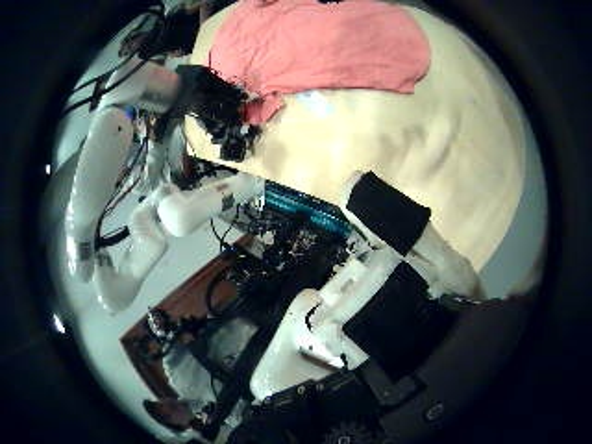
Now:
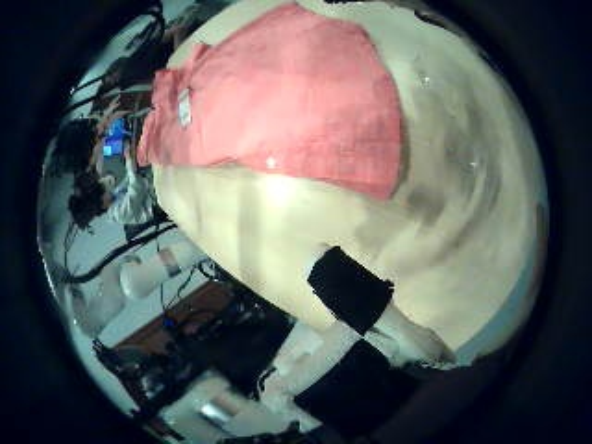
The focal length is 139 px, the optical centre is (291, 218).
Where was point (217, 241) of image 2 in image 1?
[294, 155]
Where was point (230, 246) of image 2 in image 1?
[312, 155]
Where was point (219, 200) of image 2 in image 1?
[308, 111]
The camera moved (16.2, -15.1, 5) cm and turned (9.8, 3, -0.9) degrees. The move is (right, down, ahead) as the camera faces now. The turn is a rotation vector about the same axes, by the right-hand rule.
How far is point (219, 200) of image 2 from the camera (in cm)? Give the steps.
Same point in image 1: (308, 111)
Lens distortion: too large to triangulate
Estimated depth ≈ 24.3 cm
